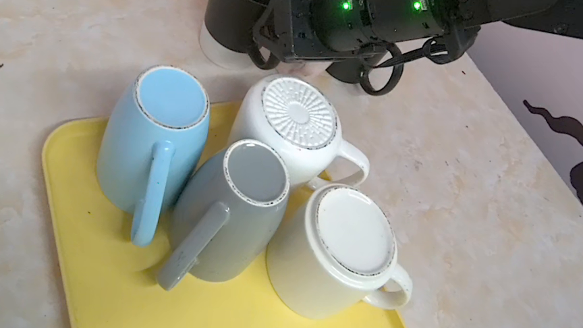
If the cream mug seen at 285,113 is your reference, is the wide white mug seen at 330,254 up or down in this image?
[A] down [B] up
[A] down

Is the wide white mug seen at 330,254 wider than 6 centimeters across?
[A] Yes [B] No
[A] Yes

